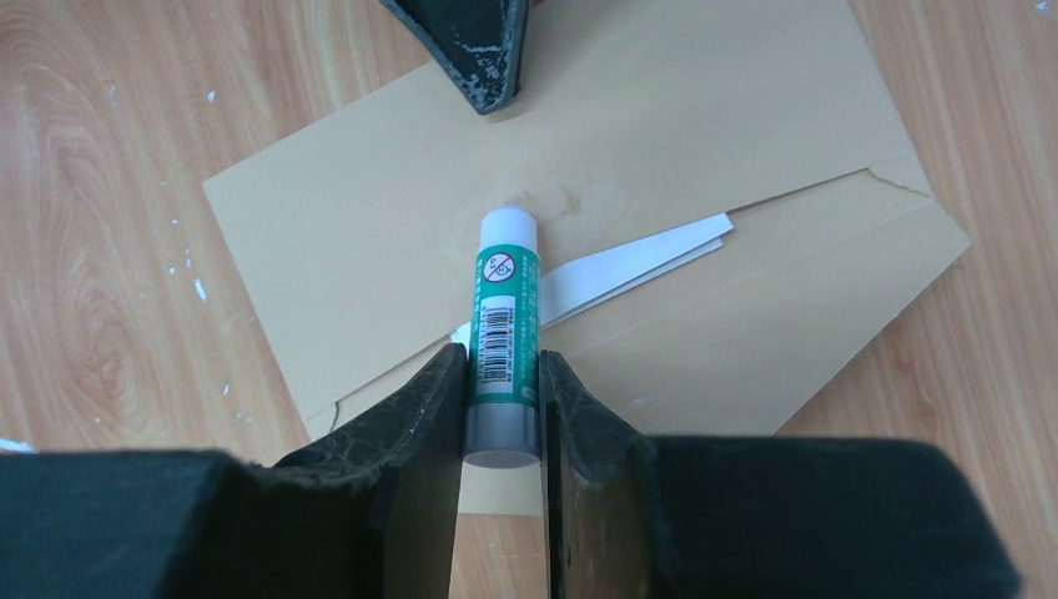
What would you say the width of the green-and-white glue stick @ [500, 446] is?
18 millimeters
